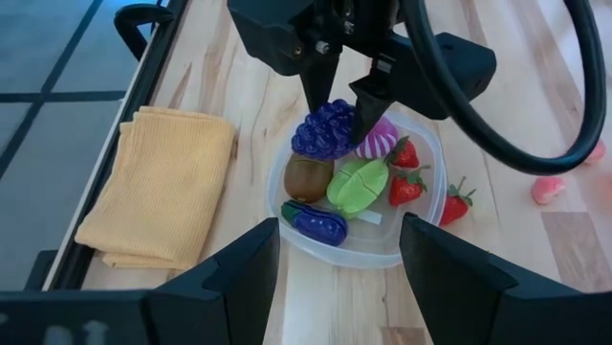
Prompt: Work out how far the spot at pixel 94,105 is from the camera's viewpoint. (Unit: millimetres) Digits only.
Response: 1651

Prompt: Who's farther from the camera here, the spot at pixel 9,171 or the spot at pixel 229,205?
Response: spot at pixel 9,171

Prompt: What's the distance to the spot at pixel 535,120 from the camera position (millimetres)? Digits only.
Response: 375

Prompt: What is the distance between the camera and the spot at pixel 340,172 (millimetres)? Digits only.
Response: 317

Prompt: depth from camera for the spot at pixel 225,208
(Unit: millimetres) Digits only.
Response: 361

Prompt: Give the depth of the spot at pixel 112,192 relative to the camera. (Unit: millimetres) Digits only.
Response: 346

